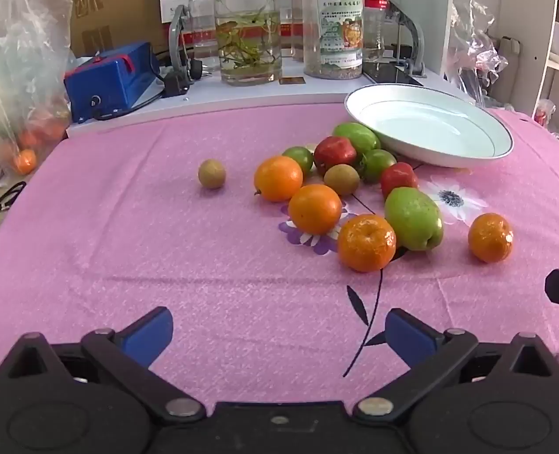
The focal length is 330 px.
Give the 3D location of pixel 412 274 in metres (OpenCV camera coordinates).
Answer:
(0.088, 0.031, 0.202)

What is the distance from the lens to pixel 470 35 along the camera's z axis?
1.632ft

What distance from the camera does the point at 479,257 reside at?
0.654ft

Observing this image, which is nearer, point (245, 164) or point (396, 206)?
point (396, 206)

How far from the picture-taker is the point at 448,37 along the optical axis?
474mm

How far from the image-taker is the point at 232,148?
13.08 inches

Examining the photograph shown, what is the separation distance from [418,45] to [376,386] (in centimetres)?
51.7

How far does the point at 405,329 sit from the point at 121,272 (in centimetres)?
18.8

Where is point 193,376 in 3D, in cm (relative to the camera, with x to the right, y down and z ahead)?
(-4.6, 7.9, 15.7)

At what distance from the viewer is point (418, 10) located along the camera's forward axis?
20.62 inches

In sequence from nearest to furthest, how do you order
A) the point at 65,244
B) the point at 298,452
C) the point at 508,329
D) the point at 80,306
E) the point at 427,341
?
the point at 298,452
the point at 427,341
the point at 508,329
the point at 80,306
the point at 65,244

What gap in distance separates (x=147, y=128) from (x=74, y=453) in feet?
1.350

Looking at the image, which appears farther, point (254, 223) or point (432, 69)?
point (432, 69)

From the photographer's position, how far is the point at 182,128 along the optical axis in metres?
0.379

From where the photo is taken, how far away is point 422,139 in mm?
330

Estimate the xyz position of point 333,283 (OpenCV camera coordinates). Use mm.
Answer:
(34, 35, 201)

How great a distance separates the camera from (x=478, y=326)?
16.9 centimetres

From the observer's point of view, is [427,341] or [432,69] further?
[432,69]

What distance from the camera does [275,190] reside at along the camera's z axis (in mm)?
246

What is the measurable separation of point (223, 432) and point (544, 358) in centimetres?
8.6

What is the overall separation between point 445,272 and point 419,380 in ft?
0.519

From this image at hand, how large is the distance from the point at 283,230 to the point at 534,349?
18.6cm

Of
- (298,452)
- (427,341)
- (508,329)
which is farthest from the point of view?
(508,329)
